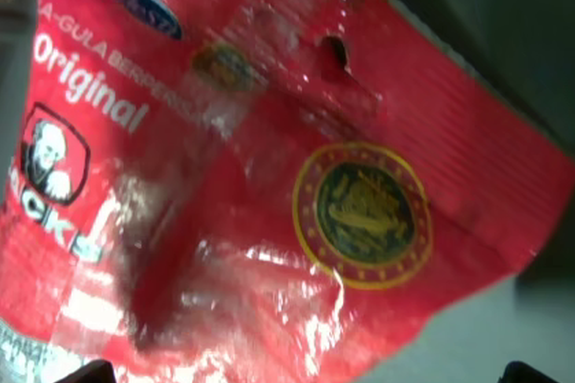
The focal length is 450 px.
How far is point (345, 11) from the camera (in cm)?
8.3
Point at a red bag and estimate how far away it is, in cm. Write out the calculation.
Location: (306, 187)
Endpoints: (11, 167), (480, 287)
Size in the image = √((480 - 11)² + (287 - 167)²) = 484 px
Physical size ≈ 10.3 cm
Depth = focal length · physical size / size in the image = 450 · 10.3 / 484 = 9.6 cm
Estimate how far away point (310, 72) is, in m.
0.086
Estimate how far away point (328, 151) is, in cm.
8.8
